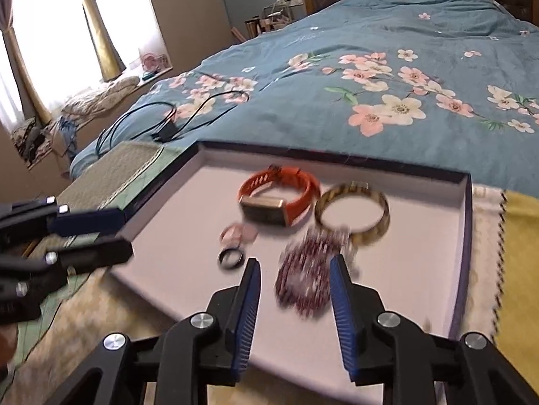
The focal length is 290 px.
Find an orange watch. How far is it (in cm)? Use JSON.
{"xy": [263, 209], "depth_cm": 24.0}
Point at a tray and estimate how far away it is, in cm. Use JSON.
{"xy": [416, 265], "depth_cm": 19.4}
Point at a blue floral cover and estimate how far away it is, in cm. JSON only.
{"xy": [443, 80], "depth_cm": 62.7}
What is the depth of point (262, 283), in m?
0.210
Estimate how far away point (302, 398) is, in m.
0.141
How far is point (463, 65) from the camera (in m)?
0.702
